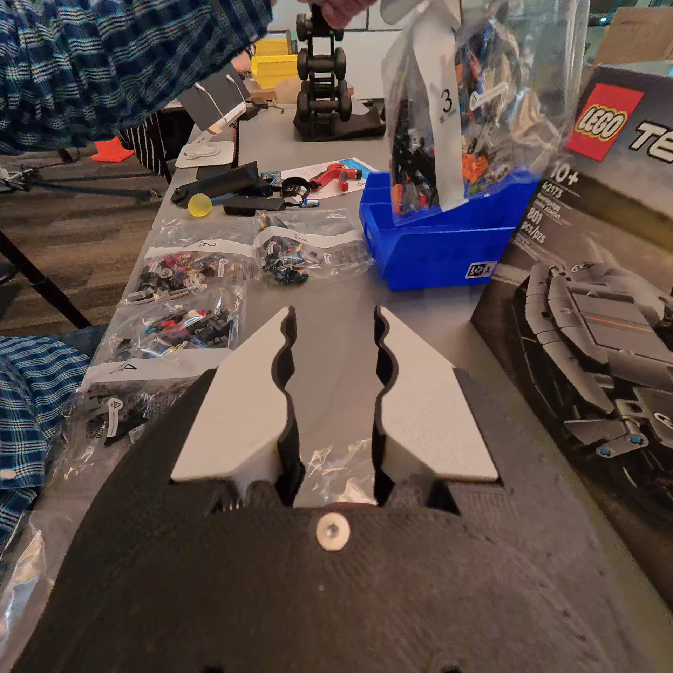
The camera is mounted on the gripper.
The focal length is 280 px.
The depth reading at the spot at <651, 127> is 17.0 centimeters.
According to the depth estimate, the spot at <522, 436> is 7.1 centimeters from the camera.
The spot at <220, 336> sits 37.3 centimeters from the camera.
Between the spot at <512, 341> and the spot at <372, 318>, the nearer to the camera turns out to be the spot at <512, 341>.
